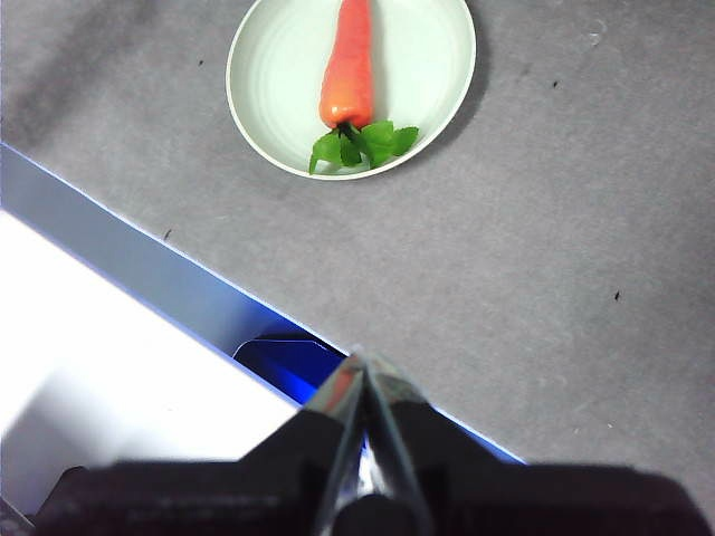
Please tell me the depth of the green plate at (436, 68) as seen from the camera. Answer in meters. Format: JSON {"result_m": 0.400}
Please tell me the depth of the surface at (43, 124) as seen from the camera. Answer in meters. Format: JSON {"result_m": 0.470}
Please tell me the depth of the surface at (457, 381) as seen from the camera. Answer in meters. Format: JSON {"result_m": 0.356}
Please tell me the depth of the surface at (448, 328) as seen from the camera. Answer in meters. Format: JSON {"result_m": 0.364}
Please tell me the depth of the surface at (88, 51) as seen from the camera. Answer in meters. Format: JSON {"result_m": 0.476}
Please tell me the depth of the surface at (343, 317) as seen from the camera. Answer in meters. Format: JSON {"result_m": 0.381}
